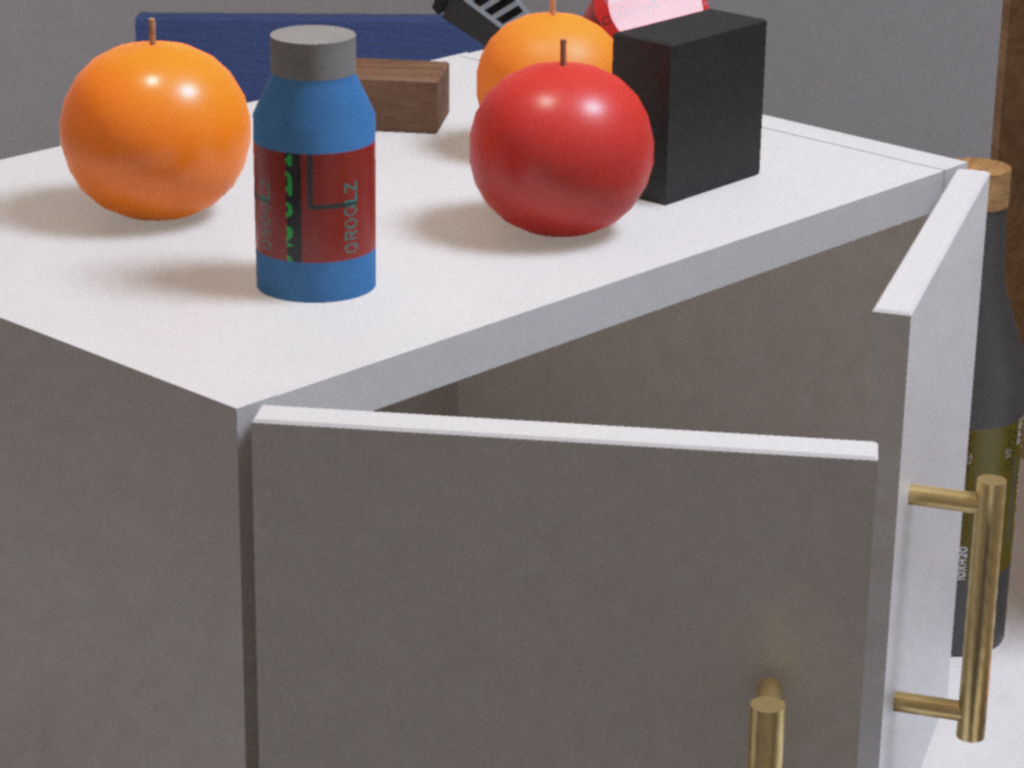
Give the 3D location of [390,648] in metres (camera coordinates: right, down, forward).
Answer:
(-0.039, 0.085, 0.838)

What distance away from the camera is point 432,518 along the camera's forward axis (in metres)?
0.820

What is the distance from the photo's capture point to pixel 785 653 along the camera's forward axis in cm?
82.1

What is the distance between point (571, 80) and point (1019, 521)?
50.9cm

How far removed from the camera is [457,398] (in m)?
1.339

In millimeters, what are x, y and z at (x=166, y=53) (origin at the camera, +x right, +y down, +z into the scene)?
(-132, -126, 990)

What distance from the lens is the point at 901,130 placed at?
501.4cm

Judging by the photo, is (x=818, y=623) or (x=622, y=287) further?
(x=622, y=287)

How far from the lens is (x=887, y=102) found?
16.470 feet

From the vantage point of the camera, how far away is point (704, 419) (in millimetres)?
1225

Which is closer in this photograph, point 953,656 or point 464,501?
point 464,501

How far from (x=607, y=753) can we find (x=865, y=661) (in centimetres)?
16.7

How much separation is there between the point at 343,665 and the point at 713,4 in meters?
4.522

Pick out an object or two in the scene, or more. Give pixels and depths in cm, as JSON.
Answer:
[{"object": "box", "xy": [697, 98], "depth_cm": 103.9}]

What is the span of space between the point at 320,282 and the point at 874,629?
0.800 ft

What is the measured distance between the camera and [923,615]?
3.482ft

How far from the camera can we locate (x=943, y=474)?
1.068 metres

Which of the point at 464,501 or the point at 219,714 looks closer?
the point at 464,501
